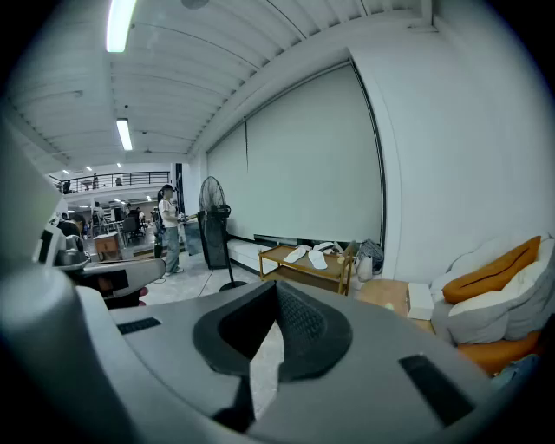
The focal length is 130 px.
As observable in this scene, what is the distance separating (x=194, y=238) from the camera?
278.5 cm

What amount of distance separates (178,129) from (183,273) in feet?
9.820

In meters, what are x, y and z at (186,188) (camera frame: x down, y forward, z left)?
(-1.081, 3.833, 3.147)

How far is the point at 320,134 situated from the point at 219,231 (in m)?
1.547

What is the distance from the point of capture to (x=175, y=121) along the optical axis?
1.825 meters

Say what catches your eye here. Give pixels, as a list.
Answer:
- mezzanine railing (105,180)

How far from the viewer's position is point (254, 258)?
6.289 ft

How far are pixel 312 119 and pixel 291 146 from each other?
1.255 feet

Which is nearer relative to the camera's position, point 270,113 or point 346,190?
point 346,190

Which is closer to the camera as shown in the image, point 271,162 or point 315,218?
point 315,218

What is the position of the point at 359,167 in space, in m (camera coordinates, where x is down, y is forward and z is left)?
(-0.482, 1.041, -0.736)

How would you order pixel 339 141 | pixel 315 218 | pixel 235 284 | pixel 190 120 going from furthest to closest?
pixel 190 120
pixel 235 284
pixel 315 218
pixel 339 141

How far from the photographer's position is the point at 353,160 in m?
1.059

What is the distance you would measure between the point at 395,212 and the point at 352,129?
847mm

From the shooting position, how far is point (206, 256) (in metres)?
2.133

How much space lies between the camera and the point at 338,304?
0.222 ft

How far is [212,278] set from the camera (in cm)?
186.7

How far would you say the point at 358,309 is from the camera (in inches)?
2.37
